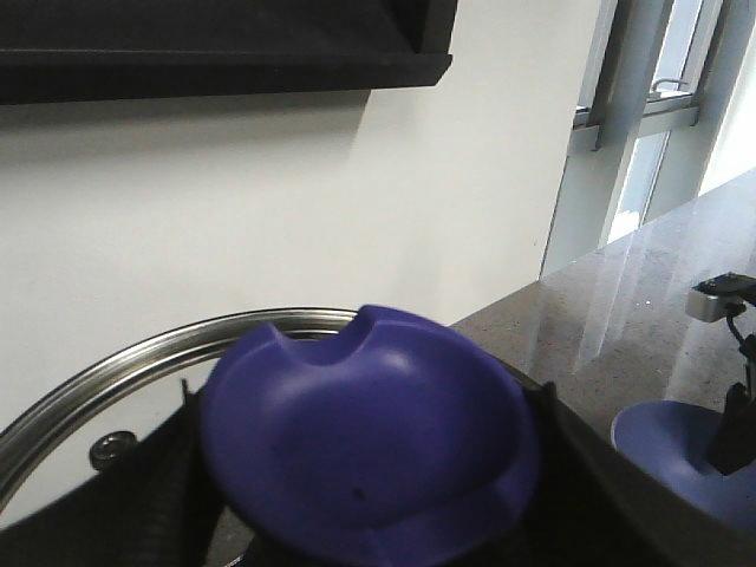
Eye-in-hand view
**How far left/right must the TCP travel to sit in line with the purple lid knob at x=365, y=438? Roughly is fine.**
2 millimeters left

